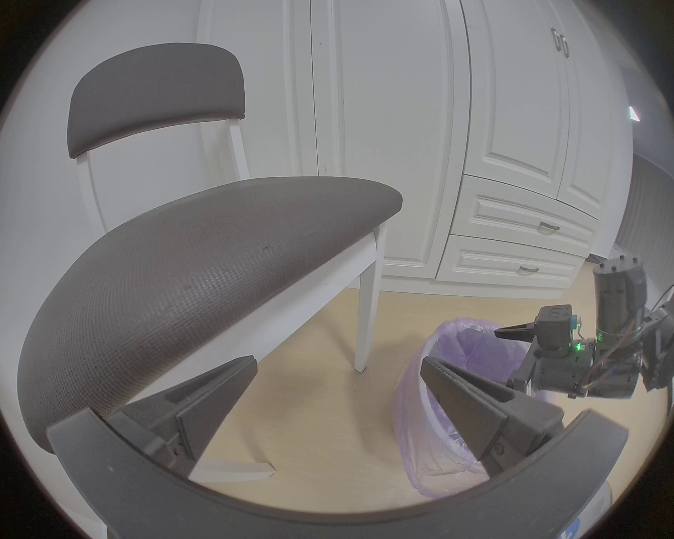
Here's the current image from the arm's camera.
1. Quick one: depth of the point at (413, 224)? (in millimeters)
514 mm.
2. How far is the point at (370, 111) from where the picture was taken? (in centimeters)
35.7 cm.
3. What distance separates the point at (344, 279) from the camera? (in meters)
0.189 m.
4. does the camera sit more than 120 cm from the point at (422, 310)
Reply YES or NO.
NO.
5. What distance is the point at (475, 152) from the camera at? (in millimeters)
353 mm.
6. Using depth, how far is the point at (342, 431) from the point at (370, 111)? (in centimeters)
75.5 cm.
